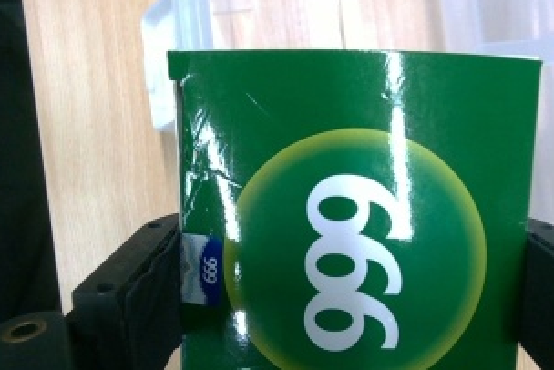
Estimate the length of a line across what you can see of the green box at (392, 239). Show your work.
True size ≈ 7.0 cm
Edge pixels: (189, 238), (524, 240)
Size in the image = √((524 - 189)² + (240 - 238)²) = 335 px
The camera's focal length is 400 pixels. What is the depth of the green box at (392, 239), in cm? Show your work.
Depth = focal length · true size / size in the image = 400 · 7.0 / 335 = 8.4 cm
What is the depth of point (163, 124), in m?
0.221
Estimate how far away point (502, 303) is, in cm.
8.4
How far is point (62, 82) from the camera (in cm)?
27.8
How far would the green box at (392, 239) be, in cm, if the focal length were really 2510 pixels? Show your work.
Depth = focal length · true size / size in the image = 2510 · 7.0 / 335 = 52.4 cm
